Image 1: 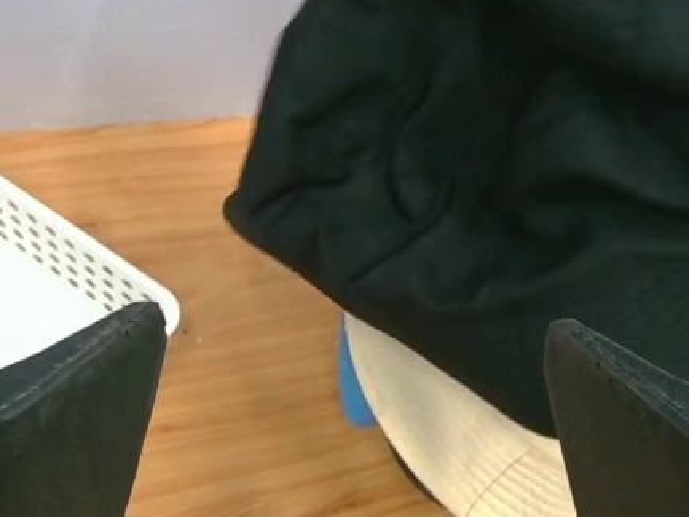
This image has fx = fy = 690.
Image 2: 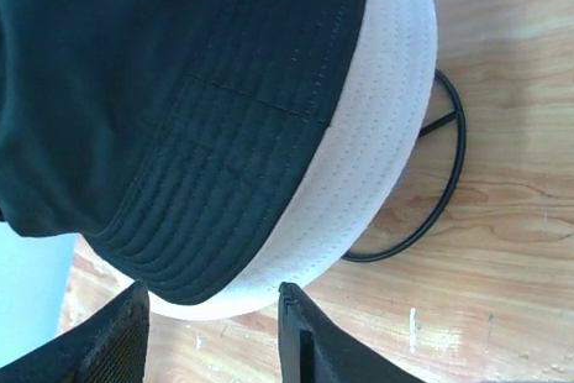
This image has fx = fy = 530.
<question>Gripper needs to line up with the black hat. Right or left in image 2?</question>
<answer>left</answer>
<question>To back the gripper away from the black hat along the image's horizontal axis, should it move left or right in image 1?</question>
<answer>left</answer>
